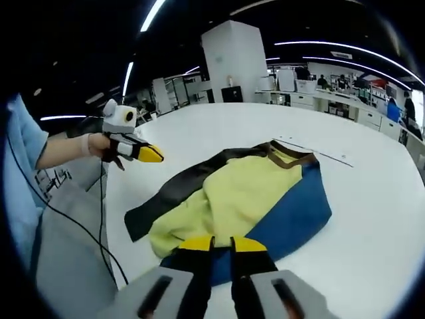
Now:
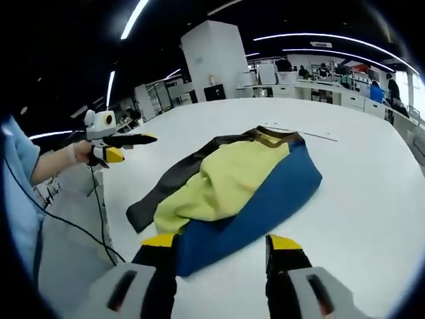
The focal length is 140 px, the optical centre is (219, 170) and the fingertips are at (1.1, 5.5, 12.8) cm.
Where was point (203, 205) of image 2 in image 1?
[200, 230]
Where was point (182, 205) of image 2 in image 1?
[177, 227]
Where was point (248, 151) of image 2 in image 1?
[257, 170]
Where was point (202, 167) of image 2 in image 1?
[204, 186]
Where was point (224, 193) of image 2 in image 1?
[223, 220]
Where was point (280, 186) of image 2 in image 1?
[286, 218]
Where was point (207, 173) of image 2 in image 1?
[208, 195]
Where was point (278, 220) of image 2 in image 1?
[281, 254]
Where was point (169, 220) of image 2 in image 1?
[164, 239]
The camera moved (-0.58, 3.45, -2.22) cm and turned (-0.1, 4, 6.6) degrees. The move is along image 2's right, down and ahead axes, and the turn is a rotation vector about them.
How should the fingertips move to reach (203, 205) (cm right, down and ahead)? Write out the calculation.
Same point in image 1: (200, 230)
Lens distortion: too large to triangulate
Estimated depth: about 20.5 cm
Right of the camera = (x - centre x) * depth / focal length = (203 - 219) * 20.5 / 140 = -2.3 cm
Down from the camera = (y - centre y) * depth / focal length = (205 - 170) * 20.5 / 140 = 5.1 cm
Offset = (right, down, depth) - fingertips = (-2.3, 5.1, 20.5) - (1.1, 5.5, 12.8) = (-3.4, -0.4, 7.7) cm
Between the fingers? no
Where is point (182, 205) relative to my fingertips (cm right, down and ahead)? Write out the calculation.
Same point in image 1: (177, 227)
Lens distortion: too large to triangulate
Estimated depth: about 20.2 cm
Right of the camera: about -5.7 cm
Down from the camera: about 5.2 cm
Offset = (right, down, depth) - fingertips = (-5.7, 5.2, 20.2) - (1.1, 5.5, 12.8) = (-6.8, -0.3, 7.4) cm
Between the fingers? no
